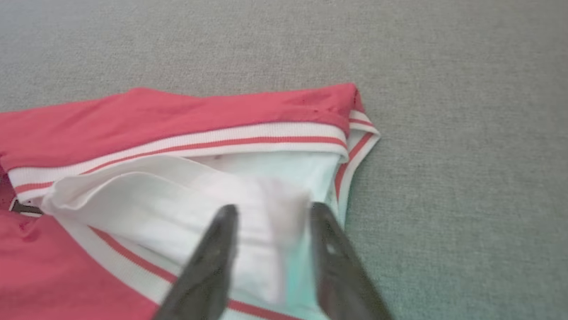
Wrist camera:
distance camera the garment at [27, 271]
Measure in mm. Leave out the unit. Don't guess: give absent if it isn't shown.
152
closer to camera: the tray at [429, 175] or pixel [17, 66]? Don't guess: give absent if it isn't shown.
absent
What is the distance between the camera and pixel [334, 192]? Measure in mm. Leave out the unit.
169
